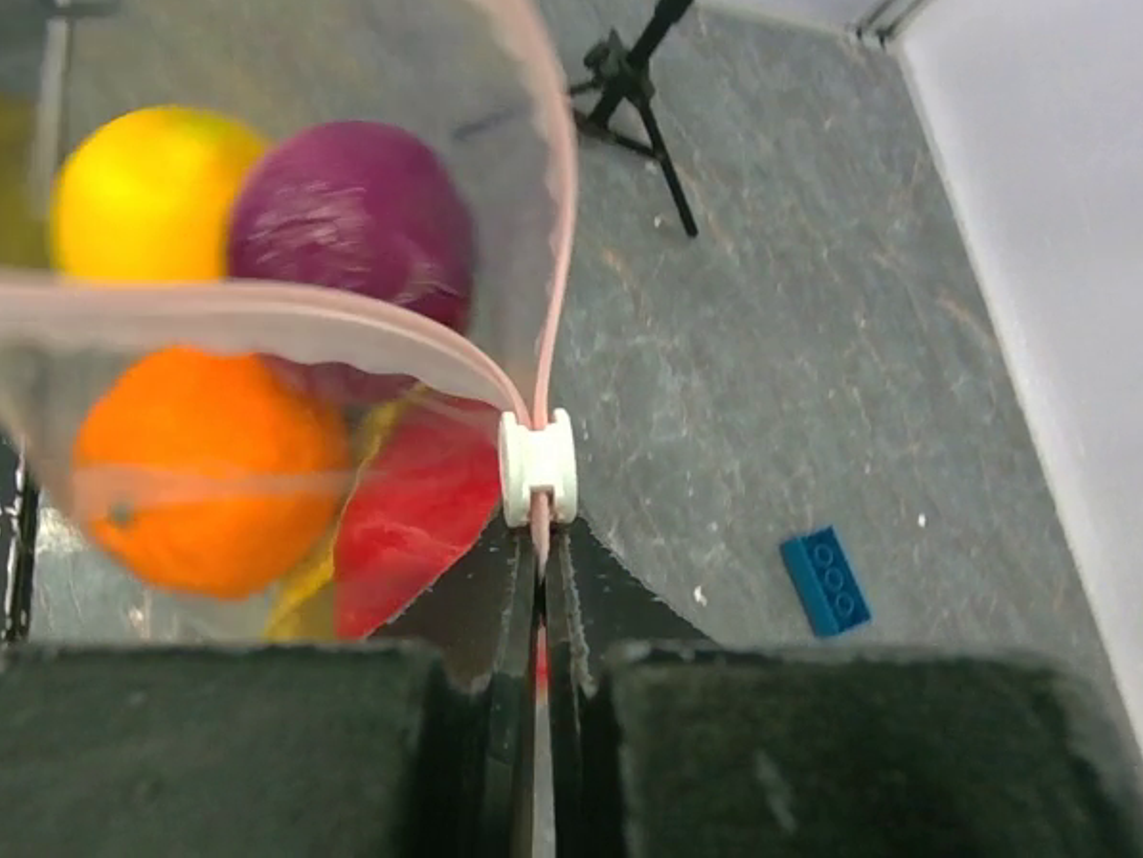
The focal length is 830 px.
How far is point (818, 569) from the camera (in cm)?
51.9
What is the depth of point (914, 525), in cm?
59.0
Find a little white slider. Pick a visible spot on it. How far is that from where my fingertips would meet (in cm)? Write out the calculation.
Where the fingertips would meet: pixel (542, 494), depth ≈ 15.0 cm
Little white slider: pixel (538, 470), depth ≈ 11.7 cm
Forward = object depth − fingertip depth = 11.7 − 15.0 = -3.3 cm
Right of the fingertips ≈ 0.0 cm
Down from the fingertips ≈ -0.7 cm
Straight-line distance = √(forward² + right² + down²) = √((-3.3)² + 0.0² + (-0.7)²) = 3.4 cm
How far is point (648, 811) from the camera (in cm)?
3.1
